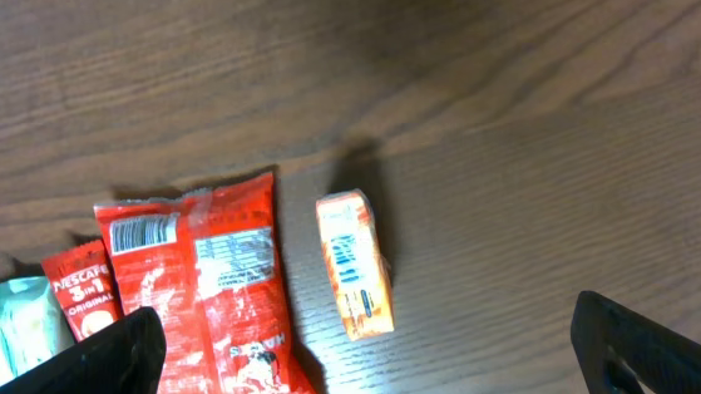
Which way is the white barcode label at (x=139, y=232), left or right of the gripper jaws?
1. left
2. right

1

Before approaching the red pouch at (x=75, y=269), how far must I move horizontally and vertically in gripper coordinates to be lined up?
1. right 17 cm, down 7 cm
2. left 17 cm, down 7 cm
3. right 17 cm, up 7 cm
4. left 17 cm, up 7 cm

2

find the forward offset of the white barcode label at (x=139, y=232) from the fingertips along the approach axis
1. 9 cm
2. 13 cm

2

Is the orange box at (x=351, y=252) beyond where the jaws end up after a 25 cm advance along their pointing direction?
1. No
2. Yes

1

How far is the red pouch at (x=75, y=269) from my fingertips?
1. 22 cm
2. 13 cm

1

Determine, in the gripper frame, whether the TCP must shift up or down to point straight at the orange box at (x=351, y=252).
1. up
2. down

2

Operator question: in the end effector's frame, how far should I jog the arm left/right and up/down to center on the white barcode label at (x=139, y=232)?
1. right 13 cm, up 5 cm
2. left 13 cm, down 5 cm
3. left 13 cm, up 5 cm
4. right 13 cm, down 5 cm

2

